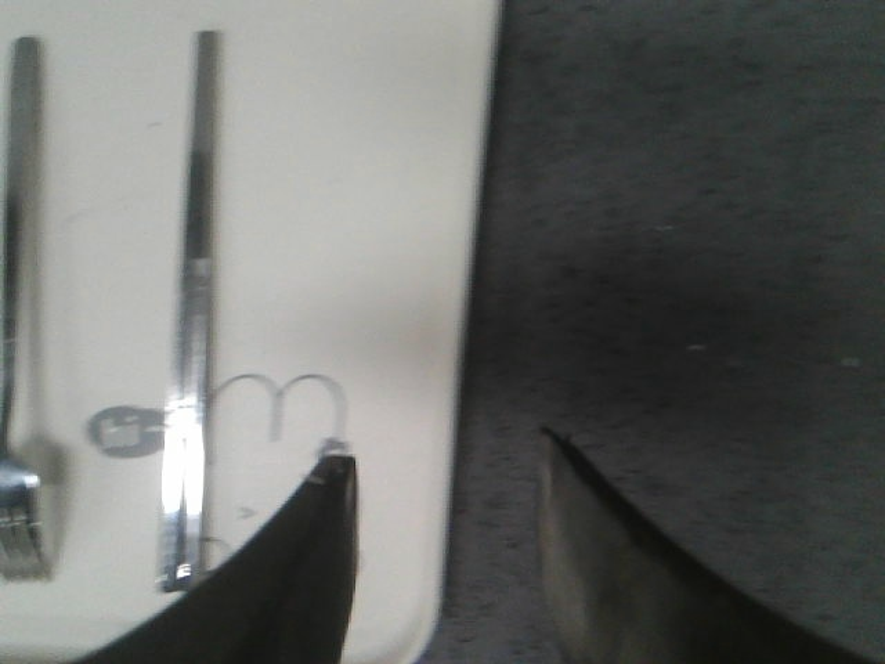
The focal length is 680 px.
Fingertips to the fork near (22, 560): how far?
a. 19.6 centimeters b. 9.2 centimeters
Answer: a
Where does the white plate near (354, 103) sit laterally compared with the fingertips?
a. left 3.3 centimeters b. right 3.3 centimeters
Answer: a
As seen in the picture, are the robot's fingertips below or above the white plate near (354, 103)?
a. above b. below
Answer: b
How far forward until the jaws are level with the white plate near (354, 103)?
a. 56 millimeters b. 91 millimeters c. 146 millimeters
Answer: c
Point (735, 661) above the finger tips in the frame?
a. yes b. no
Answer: b
